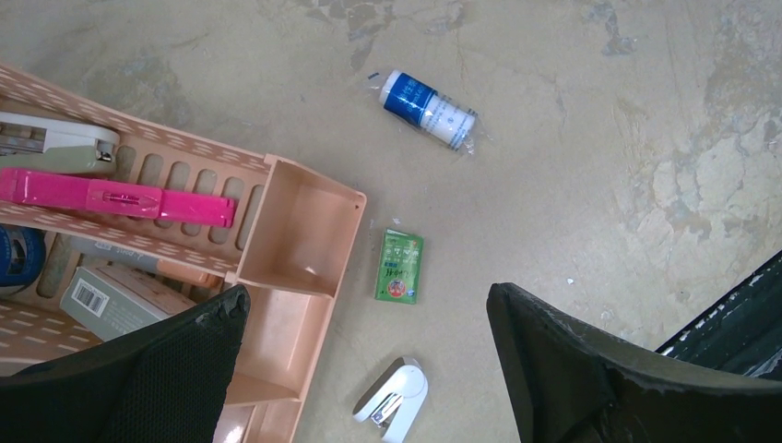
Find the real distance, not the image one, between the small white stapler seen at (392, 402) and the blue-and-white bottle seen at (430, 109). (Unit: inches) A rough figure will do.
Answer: Roughly 9 inches in a straight line.
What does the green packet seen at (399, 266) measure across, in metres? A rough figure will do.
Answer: The green packet seen at (399, 266): about 0.03 metres.
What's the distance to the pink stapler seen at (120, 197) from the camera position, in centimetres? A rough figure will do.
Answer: It's 30 centimetres away.
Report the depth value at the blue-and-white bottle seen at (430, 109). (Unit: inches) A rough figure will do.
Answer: 13 inches.
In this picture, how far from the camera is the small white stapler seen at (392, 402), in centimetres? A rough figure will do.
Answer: 31 centimetres, roughly.
